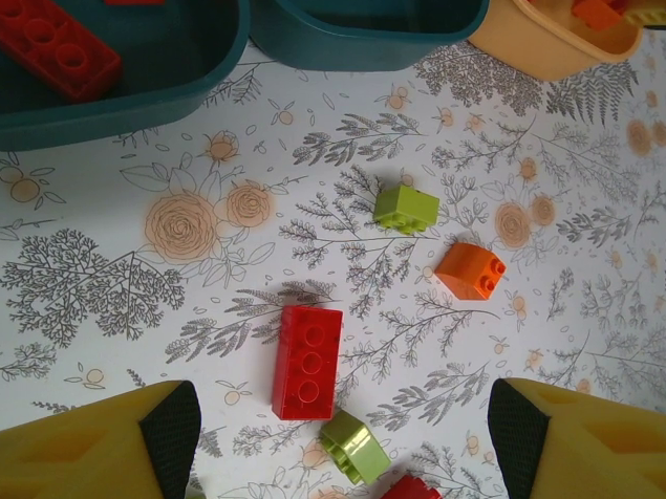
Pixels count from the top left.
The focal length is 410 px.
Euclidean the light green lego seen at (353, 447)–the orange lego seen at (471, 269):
5.6 inches.
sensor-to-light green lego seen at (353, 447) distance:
9.1 inches.
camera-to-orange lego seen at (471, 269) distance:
11.4 inches.
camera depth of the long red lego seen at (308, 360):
9.3 inches.
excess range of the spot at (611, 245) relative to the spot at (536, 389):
12.2 inches.
